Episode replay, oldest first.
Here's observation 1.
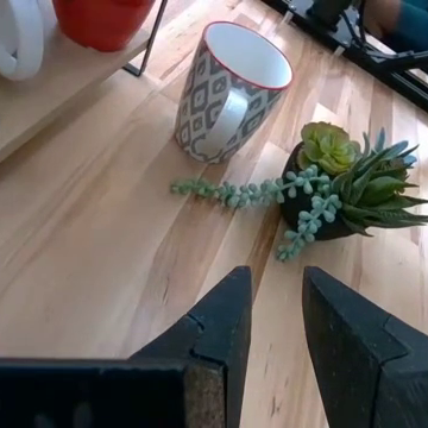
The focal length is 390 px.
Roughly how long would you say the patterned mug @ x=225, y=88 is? 12.4 centimeters
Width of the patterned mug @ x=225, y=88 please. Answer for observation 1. 7.5 centimeters
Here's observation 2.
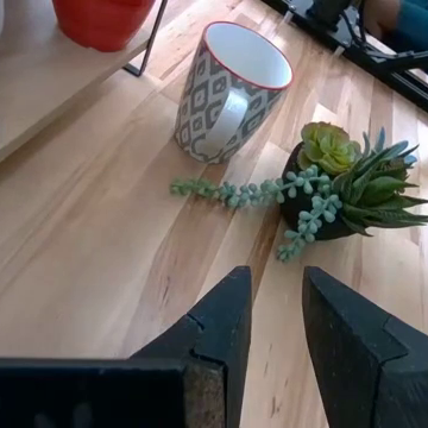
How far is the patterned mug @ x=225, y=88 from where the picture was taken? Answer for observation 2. 29.7 centimeters
